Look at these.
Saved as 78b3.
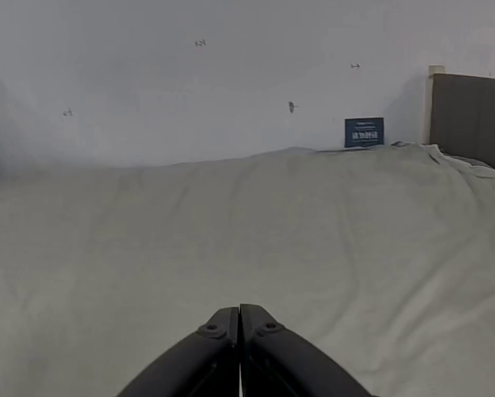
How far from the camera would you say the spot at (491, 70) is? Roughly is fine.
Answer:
The spot at (491, 70) sits about 1011 mm away.
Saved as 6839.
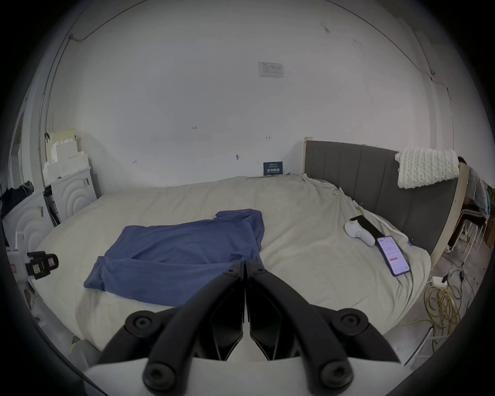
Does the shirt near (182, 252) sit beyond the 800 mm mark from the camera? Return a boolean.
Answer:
False
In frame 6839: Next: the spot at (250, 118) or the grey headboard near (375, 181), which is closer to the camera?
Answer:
The closer one is the grey headboard near (375, 181).
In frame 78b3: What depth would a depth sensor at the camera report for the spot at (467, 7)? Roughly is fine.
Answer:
It's about 907 mm away.
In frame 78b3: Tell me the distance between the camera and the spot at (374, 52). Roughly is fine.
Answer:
1033 mm, roughly.
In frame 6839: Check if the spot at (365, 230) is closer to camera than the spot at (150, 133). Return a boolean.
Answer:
True
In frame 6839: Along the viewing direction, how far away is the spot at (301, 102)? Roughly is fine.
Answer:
Its depth is about 1070 mm.
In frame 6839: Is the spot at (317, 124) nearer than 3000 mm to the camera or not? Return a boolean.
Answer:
True
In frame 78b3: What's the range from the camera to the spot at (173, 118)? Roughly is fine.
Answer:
About 1151 mm.
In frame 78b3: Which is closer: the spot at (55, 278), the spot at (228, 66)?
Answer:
That's the spot at (55, 278).
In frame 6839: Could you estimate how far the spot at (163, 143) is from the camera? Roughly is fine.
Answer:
It's 1070 mm away.
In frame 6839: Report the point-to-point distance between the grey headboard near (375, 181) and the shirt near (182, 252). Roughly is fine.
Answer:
About 791 mm.
